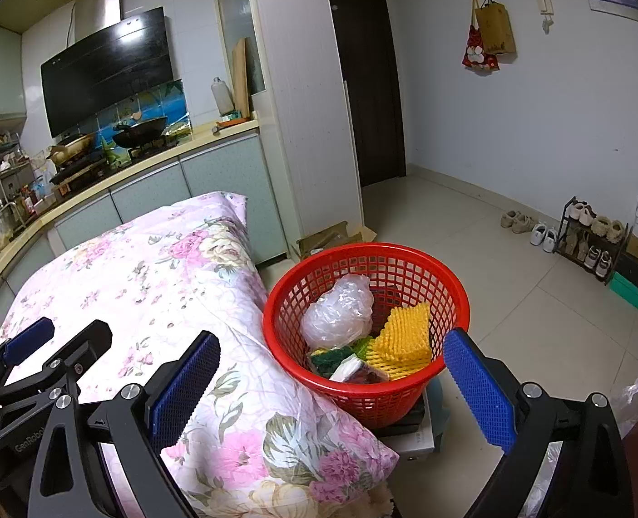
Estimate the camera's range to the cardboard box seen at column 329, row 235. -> 48.8 inches.
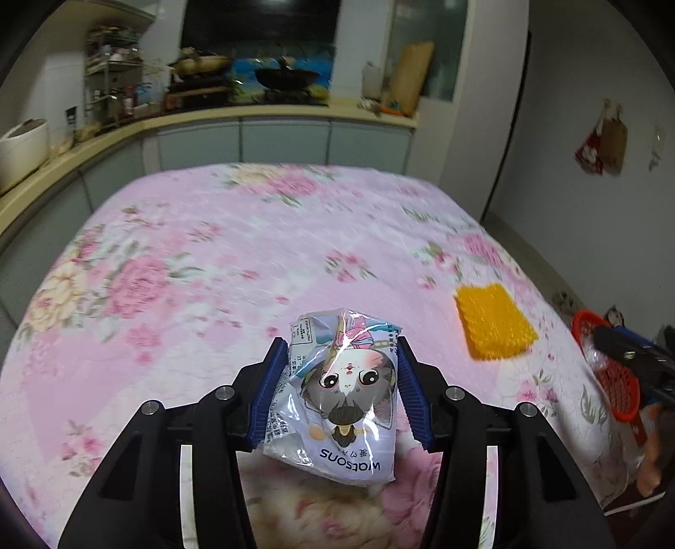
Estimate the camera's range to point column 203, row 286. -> 8.2 inches.
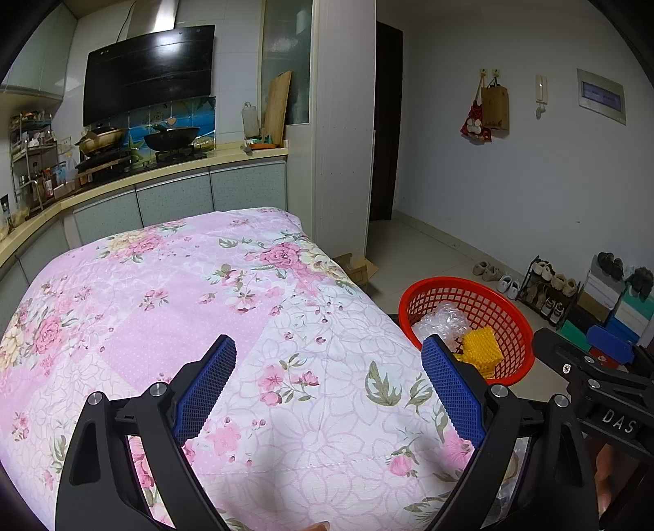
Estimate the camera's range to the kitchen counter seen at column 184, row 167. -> 36.1 inches.
